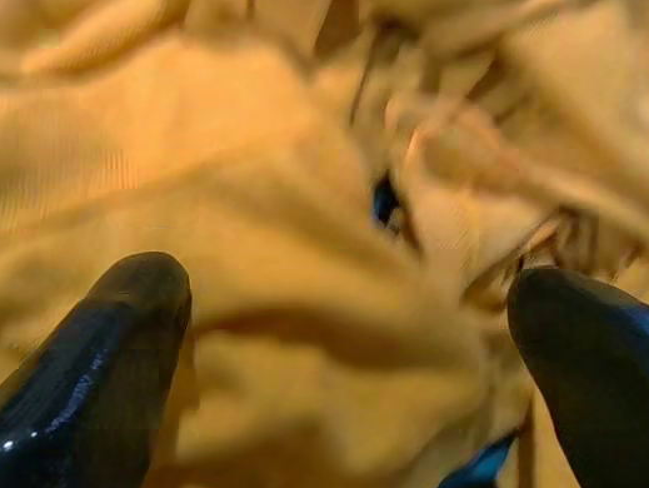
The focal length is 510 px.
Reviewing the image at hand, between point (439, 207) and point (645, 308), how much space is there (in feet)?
0.199

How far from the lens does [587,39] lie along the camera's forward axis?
0.405 ft

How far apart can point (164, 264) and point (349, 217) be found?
0.132 feet

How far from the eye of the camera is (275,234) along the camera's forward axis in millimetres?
110

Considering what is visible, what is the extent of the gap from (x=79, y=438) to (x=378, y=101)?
0.106m

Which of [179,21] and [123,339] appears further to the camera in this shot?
[179,21]

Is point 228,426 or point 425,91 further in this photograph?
point 425,91

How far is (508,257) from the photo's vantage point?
135mm

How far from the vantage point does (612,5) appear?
12.5 cm

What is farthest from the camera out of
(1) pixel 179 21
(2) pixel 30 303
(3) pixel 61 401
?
(1) pixel 179 21

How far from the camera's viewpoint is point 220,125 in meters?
0.116

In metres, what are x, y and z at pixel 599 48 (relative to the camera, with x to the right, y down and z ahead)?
(0.067, -0.048, 0.124)

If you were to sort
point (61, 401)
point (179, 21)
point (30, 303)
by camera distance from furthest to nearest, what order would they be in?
1. point (179, 21)
2. point (30, 303)
3. point (61, 401)

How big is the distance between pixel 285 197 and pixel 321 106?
0.088 feet

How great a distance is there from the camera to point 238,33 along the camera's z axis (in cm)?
12.7

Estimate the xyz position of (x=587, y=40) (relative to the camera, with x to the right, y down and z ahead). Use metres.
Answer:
(0.064, -0.049, 0.124)

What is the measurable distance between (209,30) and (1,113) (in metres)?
0.051

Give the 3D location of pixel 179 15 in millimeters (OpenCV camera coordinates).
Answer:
(-36, -56, 125)

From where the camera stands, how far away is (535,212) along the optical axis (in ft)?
0.440

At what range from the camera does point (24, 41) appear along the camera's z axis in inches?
4.50

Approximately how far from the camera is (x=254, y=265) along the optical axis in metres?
0.108

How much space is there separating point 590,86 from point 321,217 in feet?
0.247

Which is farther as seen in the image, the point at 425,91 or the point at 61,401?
the point at 425,91
